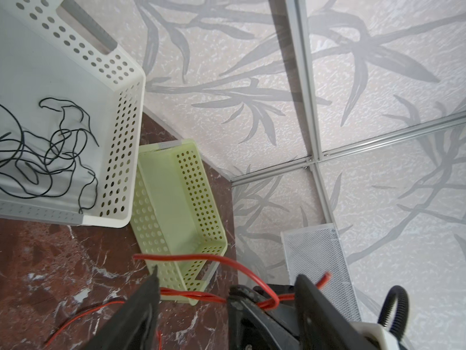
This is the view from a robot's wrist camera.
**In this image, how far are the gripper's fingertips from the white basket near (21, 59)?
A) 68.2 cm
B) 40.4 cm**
B

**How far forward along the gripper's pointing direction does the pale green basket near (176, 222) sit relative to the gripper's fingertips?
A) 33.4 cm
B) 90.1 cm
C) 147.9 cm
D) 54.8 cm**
A

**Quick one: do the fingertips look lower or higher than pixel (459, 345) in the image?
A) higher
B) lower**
A

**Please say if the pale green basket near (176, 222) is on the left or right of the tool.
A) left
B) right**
A

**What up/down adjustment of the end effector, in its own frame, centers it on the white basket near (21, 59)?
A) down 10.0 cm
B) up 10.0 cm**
B

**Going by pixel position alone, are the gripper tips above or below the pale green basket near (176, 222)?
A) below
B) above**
A

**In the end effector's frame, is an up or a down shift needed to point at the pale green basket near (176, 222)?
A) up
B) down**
B

